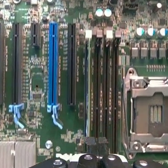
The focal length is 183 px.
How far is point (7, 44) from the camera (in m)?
0.209
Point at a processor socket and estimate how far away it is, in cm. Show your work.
Location: (155, 114)
Edge pixels: (157, 151), (158, 76)
Apparent size = √((158 − 157)² + (151 − 76)²) = 75 px
Real size ≈ 8.5 cm
Depth = focal length × real size ÷ apparent size = 183 × 8.5 ÷ 75 = 20.7 cm
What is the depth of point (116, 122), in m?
0.207
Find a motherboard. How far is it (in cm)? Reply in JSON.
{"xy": [37, 78], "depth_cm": 20.9}
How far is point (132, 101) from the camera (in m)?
0.205
